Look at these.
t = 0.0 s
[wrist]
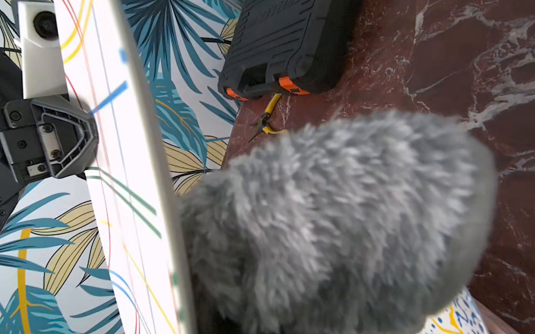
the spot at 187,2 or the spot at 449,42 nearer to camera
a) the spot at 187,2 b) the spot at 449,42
b

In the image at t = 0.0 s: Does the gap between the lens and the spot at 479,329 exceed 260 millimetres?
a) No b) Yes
a

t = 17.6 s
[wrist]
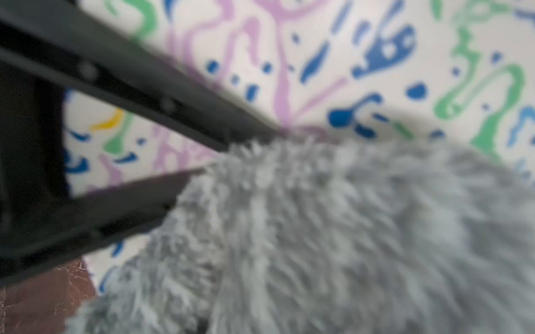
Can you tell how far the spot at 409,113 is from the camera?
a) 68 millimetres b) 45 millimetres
a

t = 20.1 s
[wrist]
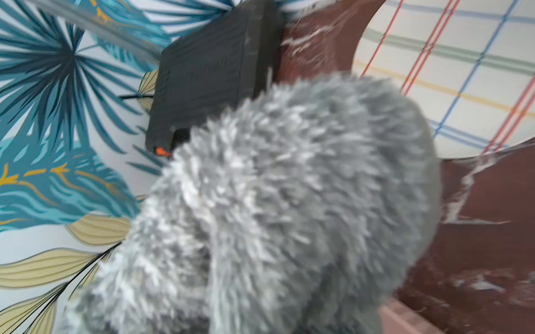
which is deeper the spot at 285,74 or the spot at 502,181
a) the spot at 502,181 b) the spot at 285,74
b

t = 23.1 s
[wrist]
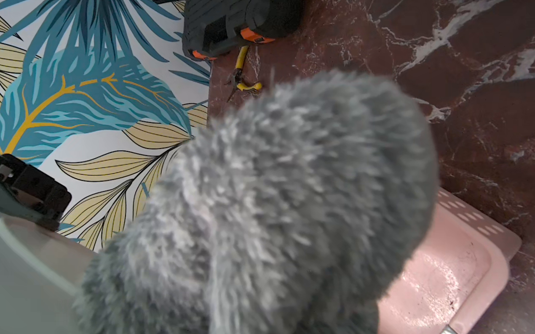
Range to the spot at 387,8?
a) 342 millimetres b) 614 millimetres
a

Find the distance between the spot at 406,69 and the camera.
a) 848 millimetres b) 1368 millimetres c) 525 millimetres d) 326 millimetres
d

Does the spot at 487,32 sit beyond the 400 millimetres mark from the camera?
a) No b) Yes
a

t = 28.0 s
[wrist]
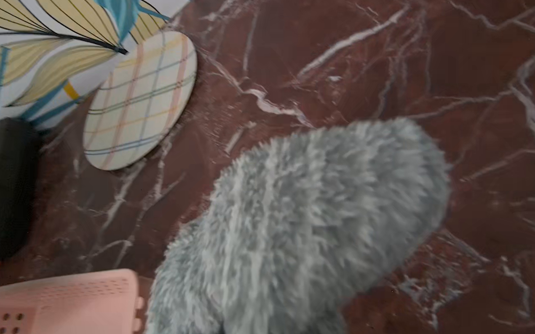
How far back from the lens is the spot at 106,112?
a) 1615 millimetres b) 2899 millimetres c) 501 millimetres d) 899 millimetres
c

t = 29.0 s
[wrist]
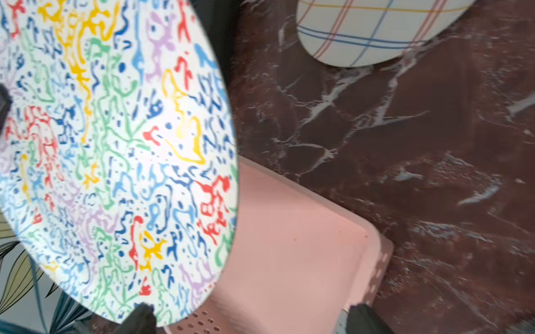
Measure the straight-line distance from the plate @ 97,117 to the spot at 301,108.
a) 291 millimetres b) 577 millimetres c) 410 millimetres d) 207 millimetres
a

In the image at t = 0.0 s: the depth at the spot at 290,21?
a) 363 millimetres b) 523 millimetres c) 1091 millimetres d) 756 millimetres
b

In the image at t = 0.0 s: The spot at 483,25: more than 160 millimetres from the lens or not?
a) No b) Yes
b

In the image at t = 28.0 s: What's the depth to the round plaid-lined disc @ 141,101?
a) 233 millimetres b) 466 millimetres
b

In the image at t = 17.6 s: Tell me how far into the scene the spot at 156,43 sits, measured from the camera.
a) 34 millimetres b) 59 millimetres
b

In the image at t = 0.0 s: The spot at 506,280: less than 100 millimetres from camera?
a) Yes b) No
b

